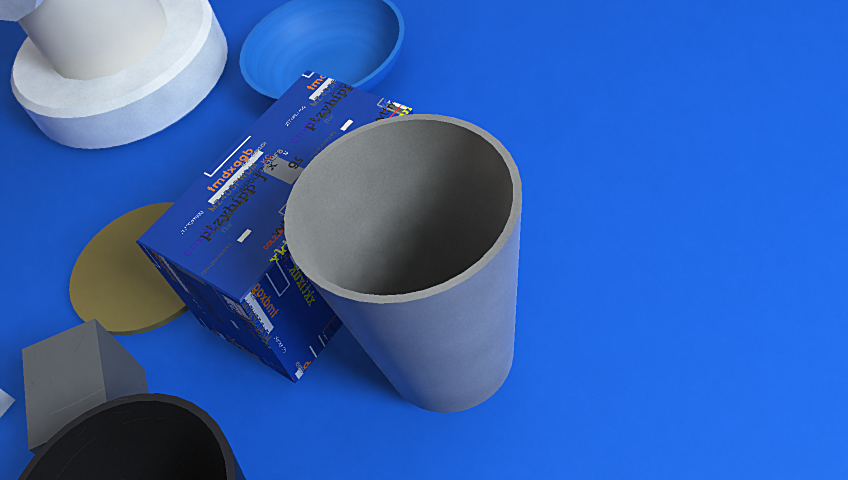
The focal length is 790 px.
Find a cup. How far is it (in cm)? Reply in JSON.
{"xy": [415, 237], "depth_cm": 34.7}
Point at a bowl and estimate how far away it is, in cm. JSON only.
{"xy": [323, 44], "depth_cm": 51.3}
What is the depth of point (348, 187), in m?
0.313
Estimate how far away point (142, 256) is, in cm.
43.1
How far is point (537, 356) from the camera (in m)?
0.357
